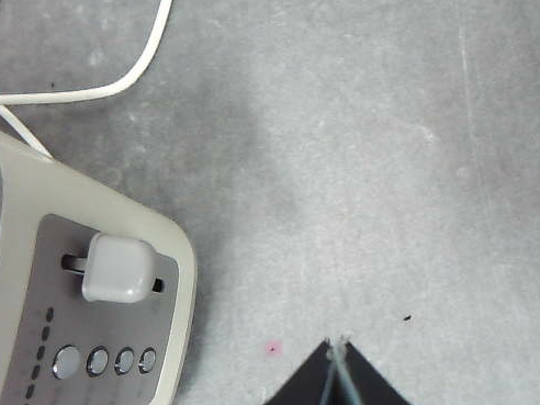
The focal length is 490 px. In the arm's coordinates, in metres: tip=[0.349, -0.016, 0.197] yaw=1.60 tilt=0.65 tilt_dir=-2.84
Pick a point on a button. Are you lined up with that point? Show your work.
Button: at (66, 363)
Spot straight below the gripper: (399, 369)
Gap right in the picture ≈ -0.128 m
Gap up in the picture ≈ -0.001 m
Picture right, in the arm's axes = (cos(yaw), sin(yaw)) = (cos(1.60), sin(1.60)) = (-0.029, 1.000)
Picture up, in the arm's axes = (-sin(yaw), cos(yaw)) = (-1.000, -0.029)
Move = gap right × picture right + gap up × picture up = -0.128 × (-0.029, 1.000) + (-0.001) × (-1.000, -0.029) = (0.005, -0.128) m
Target = tip + move = (0.349, -0.016) + (0.005, -0.128) = (0.354, -0.144) m
Distance to move = √(0.005² + (-0.128)²) = 0.128 m
Lined up (within 0.02 m)? 0.128 ≥ 0.02, so no
